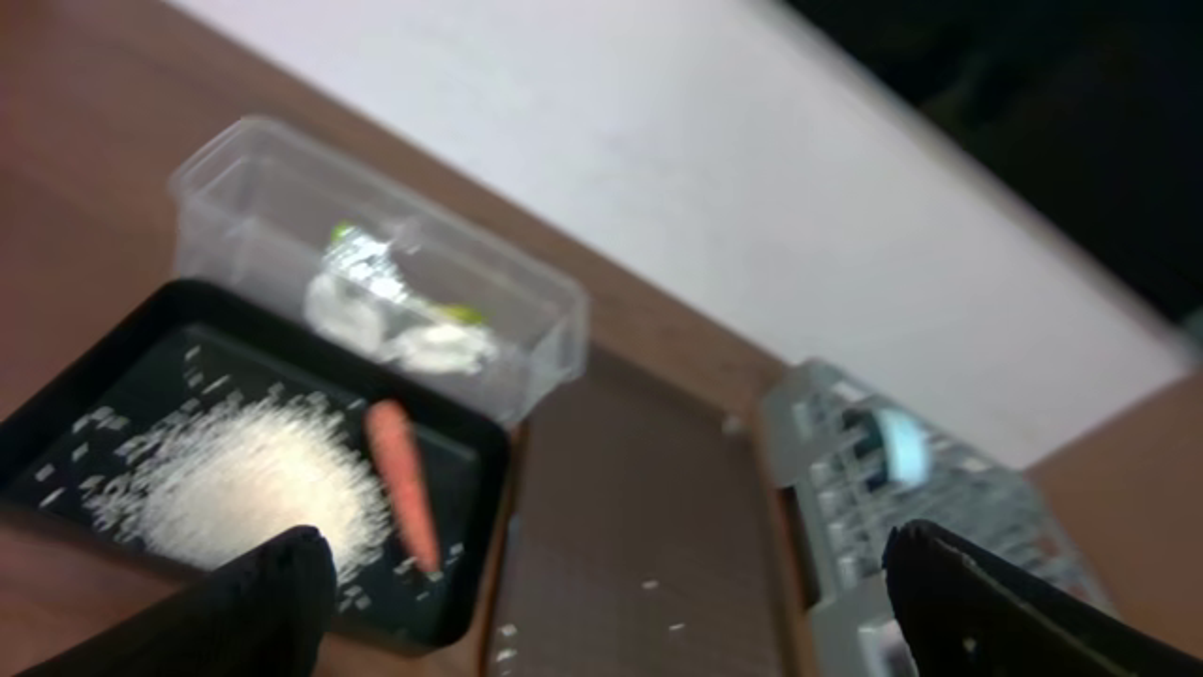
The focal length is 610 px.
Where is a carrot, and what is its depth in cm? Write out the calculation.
Pixel: (395, 452)
Edge pixels: (380, 401), (431, 572)
Apparent span = √((431 − 380)² + (572 − 401)²) = 178 px
Physical span ≈ 13.1 cm
Depth = focal length × physical span ÷ apparent span = 610 × 13.1 ÷ 178 = 44.9 cm
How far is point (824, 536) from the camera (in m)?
0.638
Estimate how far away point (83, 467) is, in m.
0.346
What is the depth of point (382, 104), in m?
0.756
